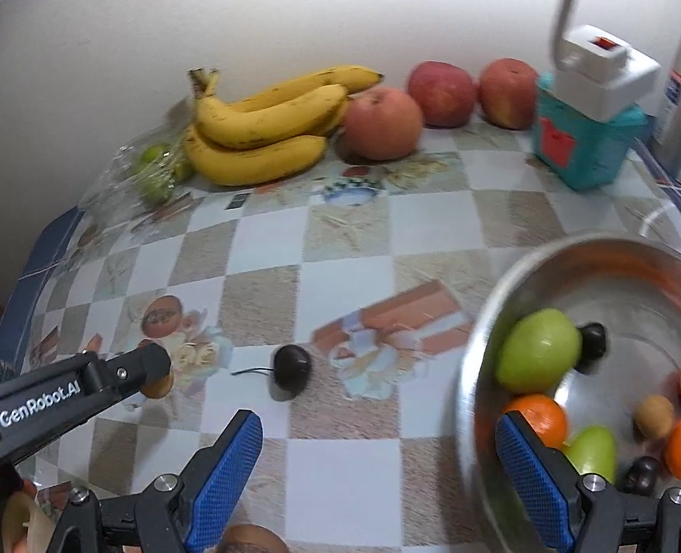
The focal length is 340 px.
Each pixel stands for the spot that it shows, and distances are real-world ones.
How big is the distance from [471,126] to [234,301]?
0.291m

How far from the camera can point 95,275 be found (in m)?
0.330

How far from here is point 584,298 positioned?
6.88 inches

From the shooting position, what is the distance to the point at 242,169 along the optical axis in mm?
311

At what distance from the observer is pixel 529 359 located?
141 mm

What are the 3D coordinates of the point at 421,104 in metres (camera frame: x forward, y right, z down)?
(0.299, 0.075, -0.176)

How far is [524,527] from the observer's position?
11.1cm

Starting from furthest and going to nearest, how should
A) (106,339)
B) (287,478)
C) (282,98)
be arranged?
(282,98)
(106,339)
(287,478)

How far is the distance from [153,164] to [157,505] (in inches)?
15.36

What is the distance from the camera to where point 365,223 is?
256 millimetres

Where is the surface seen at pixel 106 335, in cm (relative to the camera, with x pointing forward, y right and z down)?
(27.3, -23.7, 4.8)

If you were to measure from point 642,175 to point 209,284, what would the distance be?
431mm

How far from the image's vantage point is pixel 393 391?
180mm

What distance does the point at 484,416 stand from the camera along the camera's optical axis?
140 mm

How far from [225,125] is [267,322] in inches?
8.12

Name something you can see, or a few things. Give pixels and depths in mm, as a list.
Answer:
- teal box (586, 140): 192 mm
- brown fruit (654, 417): 108 mm
- dark cherry (292, 368): 184 mm

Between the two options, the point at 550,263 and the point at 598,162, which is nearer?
the point at 550,263

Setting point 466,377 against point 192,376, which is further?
point 192,376
